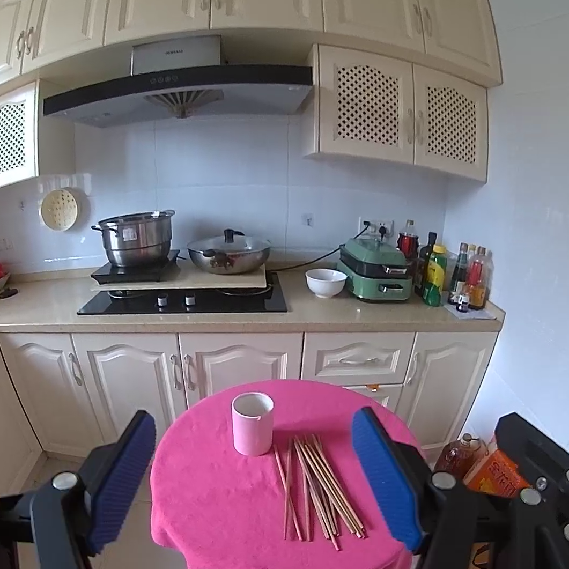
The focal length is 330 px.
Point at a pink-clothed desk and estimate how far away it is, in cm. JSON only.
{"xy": [218, 506], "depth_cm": 51.3}
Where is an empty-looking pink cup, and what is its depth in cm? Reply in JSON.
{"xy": [251, 423], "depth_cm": 58.6}
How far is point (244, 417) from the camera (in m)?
0.58
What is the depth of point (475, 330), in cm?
102.1
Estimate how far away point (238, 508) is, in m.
0.51
